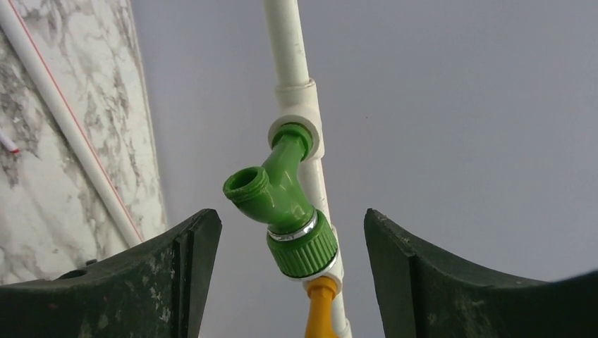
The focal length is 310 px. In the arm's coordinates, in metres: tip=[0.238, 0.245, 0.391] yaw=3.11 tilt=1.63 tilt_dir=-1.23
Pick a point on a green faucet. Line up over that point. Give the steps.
Green faucet: pixel (285, 201)
Spot straight below the gripper: (284, 210)
Gap right in the picture: about -0.002 m
Gap up in the picture: about 0.005 m
Picture right, in the arm's axes = (cos(yaw), sin(yaw)) = (cos(3.11), sin(3.11)) = (-1.000, 0.032)
Picture up, in the arm's axes = (-sin(yaw), cos(yaw)) = (-0.032, -1.000)
Move = gap right * picture right + gap up * picture up = -0.002 * (-1.000, 0.032) + 0.005 * (-0.032, -1.000) = (0.002, -0.005) m
Target = tip + move = (0.238, 0.245) + (0.002, -0.005) = (0.240, 0.240) m
Distance to move = sqrt(0.002^2 + (-0.005)^2) = 0.005 m
Lined up before moving (within 0.02 m)? 0.005 < 0.02, so yes
